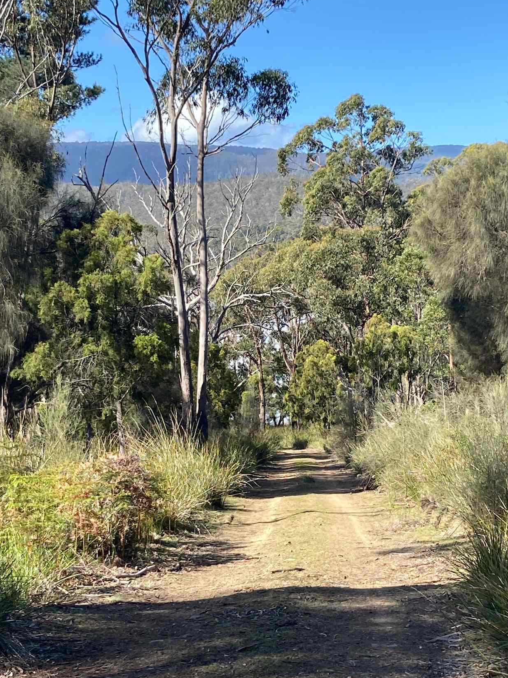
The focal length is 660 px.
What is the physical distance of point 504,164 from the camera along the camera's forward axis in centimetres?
1944

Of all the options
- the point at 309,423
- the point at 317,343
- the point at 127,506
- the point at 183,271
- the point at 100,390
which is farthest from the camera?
the point at 309,423

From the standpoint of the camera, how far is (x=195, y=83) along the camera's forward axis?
17585mm

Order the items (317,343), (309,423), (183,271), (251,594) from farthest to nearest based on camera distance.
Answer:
(309,423) > (317,343) > (183,271) > (251,594)

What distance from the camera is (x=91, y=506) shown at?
6698mm

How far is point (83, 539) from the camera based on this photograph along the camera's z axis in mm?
6691

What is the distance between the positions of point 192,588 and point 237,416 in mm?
21506

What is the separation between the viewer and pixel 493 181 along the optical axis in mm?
18863

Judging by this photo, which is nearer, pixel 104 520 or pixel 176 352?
pixel 104 520

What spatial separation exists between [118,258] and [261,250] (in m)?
26.1

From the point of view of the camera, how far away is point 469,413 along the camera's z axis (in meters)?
9.82

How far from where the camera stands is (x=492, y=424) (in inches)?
357

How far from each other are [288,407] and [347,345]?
432cm

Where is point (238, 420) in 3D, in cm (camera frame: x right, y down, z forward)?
(-61, 317, 2588)

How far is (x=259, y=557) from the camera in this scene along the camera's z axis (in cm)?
757

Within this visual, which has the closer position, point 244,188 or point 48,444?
point 48,444

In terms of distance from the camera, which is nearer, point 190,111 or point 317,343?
point 190,111

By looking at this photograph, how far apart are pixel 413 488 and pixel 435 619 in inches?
229

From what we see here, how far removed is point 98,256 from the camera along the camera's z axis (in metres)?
16.6

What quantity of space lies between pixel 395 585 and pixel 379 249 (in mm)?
26196

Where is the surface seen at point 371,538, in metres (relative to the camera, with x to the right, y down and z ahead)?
(1.54, 2.60, 8.65)

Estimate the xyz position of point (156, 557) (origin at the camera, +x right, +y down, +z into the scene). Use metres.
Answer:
(-1.10, 2.48, 7.51)

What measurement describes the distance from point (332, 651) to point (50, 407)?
726 centimetres
